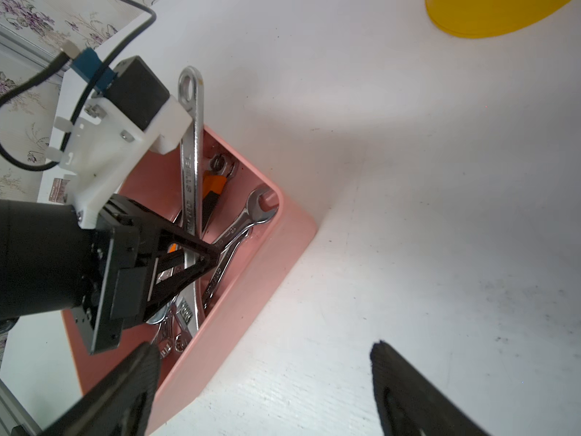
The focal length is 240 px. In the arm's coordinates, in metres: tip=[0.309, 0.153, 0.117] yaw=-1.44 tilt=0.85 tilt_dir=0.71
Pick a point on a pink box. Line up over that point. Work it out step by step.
Pink box: pixel (247, 302)
Going straight down, the gripper lands at: (335, 317)
Gap right in the image ≈ -0.055 m
Gap up in the image ≈ 0.010 m
Image right, in the arm's axes = (cos(yaw), sin(yaw)) = (cos(-1.44), sin(-1.44)) = (0.130, -0.991)
Image up, in the arm's axes = (-sin(yaw), cos(yaw)) = (0.991, 0.130)
Move = gap right · image right + gap up · image up = -0.055 · (0.130, -0.991) + 0.010 · (0.991, 0.130) = (0.003, 0.056) m
Target = tip + move = (0.309, 0.153) + (0.003, 0.056) = (0.312, 0.209) m
Distance to move = √(0.003² + 0.056²) = 0.056 m
Already lined up (within 0.02 m)? 0.056 ≥ 0.02, so no
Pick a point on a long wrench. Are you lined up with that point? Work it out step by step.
Long wrench: pixel (192, 159)
Going straight down, the gripper lands at: (335, 317)
Gap right in the image ≈ -0.079 m
Gap up in the image ≈ 0.110 m
Image right, in the arm's axes = (cos(yaw), sin(yaw)) = (cos(-1.44), sin(-1.44)) = (0.130, -0.991)
Image up, in the arm's axes = (-sin(yaw), cos(yaw)) = (0.991, 0.130)
Move = gap right · image right + gap up · image up = -0.079 · (0.130, -0.991) + 0.110 · (0.991, 0.130) = (0.099, 0.093) m
Target = tip + move = (0.309, 0.153) + (0.099, 0.093) = (0.408, 0.246) m
Distance to move = √(0.099² + 0.093²) = 0.136 m
Lined up (within 0.02 m)? 0.136 ≥ 0.02, so no
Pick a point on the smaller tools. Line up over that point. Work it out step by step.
Smaller tools: pixel (239, 230)
Going straight down, the gripper lands at: (335, 317)
Gap right in the image ≈ -0.087 m
Gap up in the image ≈ 0.070 m
Image right, in the arm's axes = (cos(yaw), sin(yaw)) = (cos(-1.44), sin(-1.44)) = (0.130, -0.991)
Image up, in the arm's axes = (-sin(yaw), cos(yaw)) = (0.991, 0.130)
Move = gap right · image right + gap up · image up = -0.087 · (0.130, -0.991) + 0.070 · (0.991, 0.130) = (0.058, 0.095) m
Target = tip + move = (0.309, 0.153) + (0.058, 0.095) = (0.367, 0.248) m
Distance to move = √(0.058² + 0.095²) = 0.111 m
Already lined up (within 0.02 m)? 0.111 ≥ 0.02, so no
